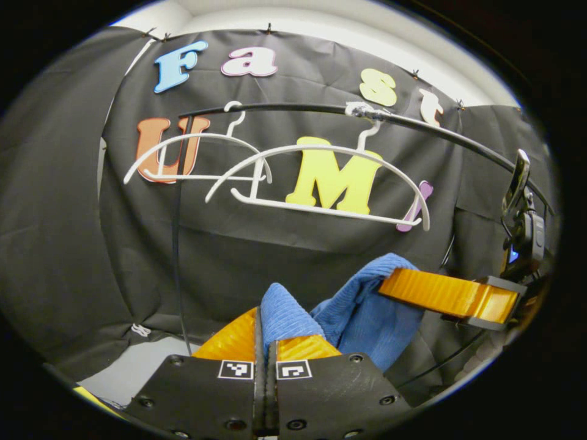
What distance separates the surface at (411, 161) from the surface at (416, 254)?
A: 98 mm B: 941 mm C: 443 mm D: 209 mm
C
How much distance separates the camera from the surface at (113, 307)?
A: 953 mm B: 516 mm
B
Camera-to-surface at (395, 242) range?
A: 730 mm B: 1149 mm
A
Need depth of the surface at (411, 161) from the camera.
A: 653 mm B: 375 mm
A
